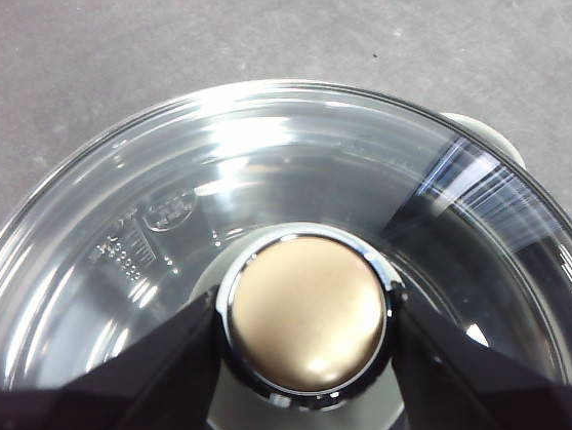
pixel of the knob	(307,312)
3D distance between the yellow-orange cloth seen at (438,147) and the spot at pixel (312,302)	No yellow-orange cloth in view.
